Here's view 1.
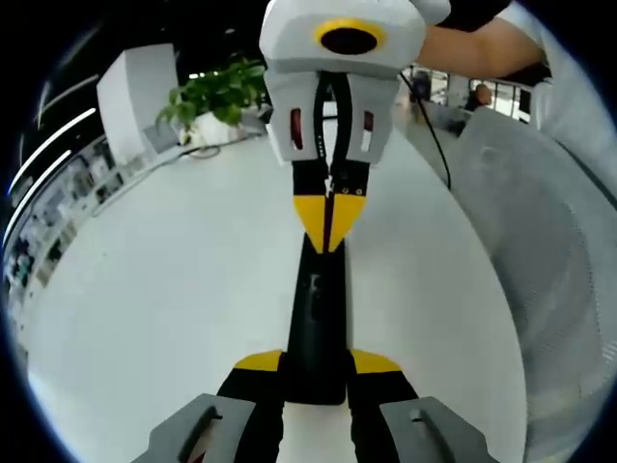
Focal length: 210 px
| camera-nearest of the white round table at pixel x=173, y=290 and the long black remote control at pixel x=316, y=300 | the long black remote control |
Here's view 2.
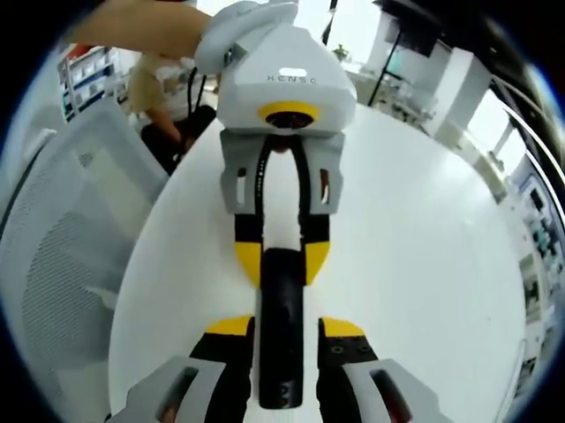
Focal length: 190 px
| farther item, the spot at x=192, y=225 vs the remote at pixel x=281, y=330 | the spot at x=192, y=225 |
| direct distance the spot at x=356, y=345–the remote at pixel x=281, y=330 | 7.9 cm |
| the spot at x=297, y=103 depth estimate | 6.5 cm |
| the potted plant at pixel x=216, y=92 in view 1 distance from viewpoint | 44.9 cm |
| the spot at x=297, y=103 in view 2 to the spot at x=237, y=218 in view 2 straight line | 9.7 cm |
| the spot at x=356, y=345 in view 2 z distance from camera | 7.0 cm |
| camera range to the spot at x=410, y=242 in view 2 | 22.3 cm |
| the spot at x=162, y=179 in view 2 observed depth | 22.6 cm |
